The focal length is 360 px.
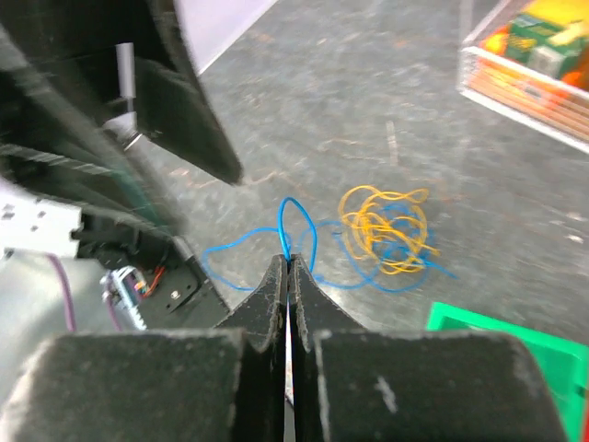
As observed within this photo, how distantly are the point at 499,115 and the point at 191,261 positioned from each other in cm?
45.5

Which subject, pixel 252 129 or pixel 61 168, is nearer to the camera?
pixel 61 168

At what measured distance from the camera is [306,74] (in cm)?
57.2

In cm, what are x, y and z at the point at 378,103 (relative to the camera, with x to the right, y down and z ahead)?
(12.1, -16.7, 50.7)

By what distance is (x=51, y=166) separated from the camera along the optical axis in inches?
6.31

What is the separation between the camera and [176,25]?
0.588 feet

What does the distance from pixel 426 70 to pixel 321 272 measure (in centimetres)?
31.5

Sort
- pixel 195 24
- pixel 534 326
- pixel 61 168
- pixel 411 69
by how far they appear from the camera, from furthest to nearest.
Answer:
pixel 195 24 > pixel 411 69 > pixel 534 326 > pixel 61 168

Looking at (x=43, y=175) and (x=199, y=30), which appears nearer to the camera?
(x=43, y=175)

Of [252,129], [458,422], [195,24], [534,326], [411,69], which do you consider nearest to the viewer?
[458,422]

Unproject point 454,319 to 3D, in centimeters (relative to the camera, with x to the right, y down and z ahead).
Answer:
(14.4, 8.8, 31.9)

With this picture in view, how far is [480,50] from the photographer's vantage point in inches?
15.66

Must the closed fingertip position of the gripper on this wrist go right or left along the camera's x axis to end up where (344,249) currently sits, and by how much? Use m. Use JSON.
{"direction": "right", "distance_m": 0.068}

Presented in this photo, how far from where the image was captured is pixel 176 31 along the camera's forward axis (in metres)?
0.179

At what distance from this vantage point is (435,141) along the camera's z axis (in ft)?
1.506

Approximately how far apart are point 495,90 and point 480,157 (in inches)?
3.24

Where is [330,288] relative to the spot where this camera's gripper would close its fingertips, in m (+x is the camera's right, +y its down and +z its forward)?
(0.049, 0.065, 0.295)

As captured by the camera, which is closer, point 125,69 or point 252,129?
point 125,69

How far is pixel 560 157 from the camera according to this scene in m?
0.401

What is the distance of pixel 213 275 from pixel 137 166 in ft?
1.239

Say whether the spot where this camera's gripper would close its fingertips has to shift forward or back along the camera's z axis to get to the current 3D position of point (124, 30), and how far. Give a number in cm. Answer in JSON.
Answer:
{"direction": "forward", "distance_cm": 2.4}

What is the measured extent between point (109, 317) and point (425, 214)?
18.95 inches

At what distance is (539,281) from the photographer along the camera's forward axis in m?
0.370

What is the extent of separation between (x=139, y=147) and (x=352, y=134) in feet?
1.300

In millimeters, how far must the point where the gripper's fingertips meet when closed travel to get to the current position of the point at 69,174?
107

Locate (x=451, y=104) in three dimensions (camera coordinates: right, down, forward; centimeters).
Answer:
(20.8, -15.3, 46.8)

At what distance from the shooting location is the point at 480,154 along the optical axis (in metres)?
0.433
